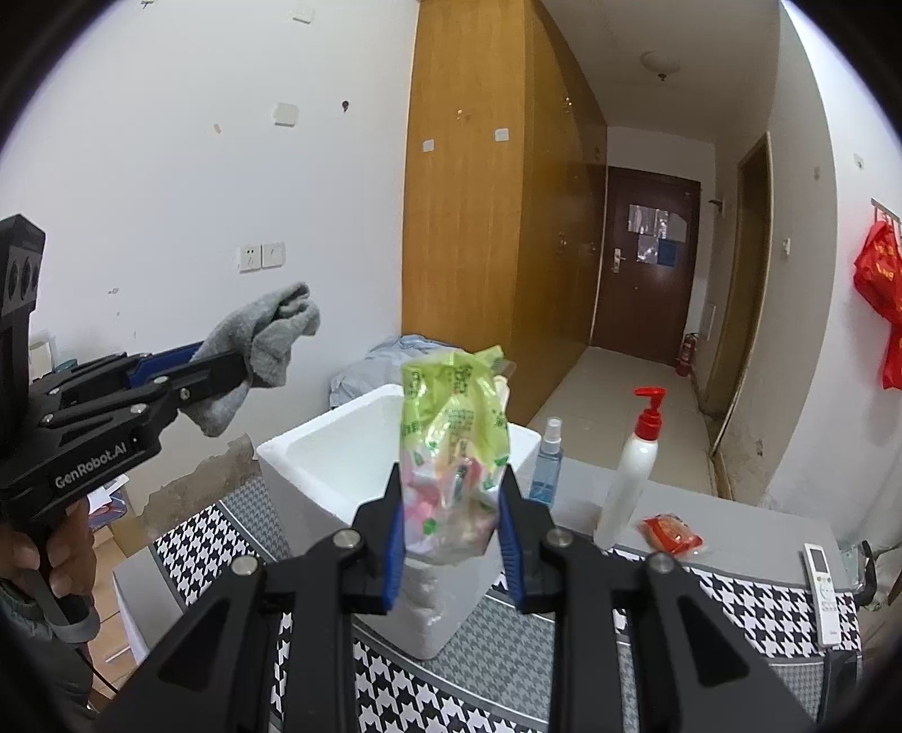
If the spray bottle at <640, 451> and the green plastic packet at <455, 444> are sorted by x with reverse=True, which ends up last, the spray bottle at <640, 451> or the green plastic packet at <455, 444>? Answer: The green plastic packet.
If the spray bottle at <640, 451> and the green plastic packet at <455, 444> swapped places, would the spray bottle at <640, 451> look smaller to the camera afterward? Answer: No.
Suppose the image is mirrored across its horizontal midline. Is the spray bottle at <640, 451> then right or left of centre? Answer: Right.
